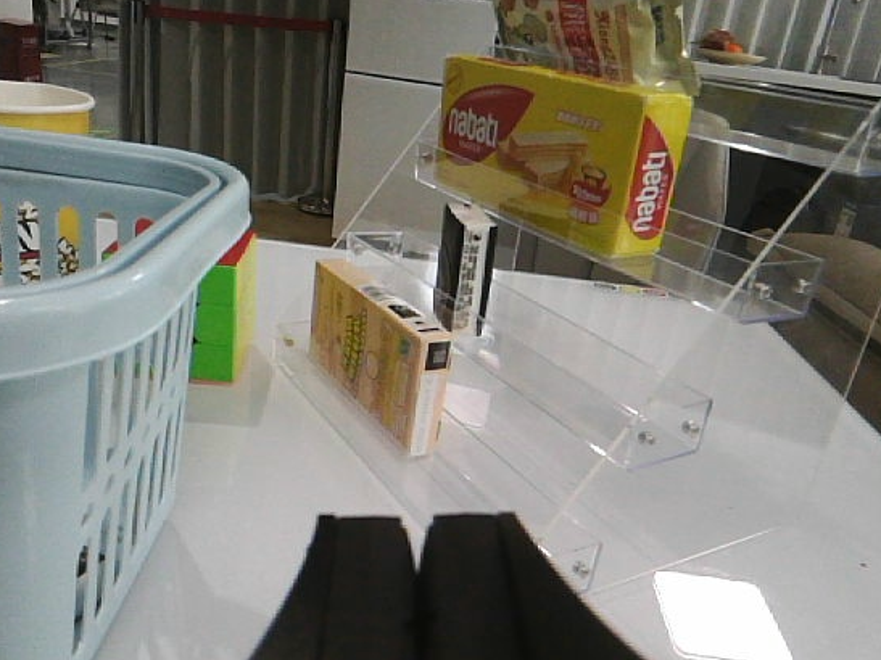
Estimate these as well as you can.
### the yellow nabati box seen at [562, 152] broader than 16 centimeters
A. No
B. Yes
A

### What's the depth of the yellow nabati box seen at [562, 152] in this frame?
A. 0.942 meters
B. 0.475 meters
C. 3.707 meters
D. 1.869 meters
B

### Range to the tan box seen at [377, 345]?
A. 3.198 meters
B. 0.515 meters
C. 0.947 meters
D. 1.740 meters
B

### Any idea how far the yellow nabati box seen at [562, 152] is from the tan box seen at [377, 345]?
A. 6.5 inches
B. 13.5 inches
A

